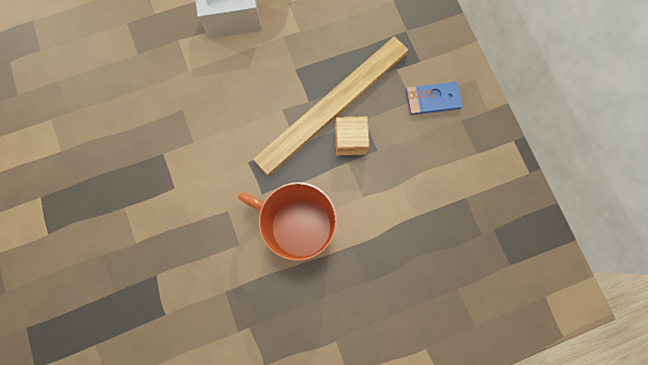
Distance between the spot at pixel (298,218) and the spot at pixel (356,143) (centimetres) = 13.1
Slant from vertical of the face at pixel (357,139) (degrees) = 90
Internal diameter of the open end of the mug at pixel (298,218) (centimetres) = 8.6
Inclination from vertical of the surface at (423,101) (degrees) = 90
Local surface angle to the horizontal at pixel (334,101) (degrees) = 0
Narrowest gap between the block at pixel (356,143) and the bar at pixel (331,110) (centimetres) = 1.1
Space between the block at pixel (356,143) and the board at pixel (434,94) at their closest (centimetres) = 7.0
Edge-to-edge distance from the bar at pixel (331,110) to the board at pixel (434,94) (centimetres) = 3.9
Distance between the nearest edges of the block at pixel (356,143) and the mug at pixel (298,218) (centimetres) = 7.0
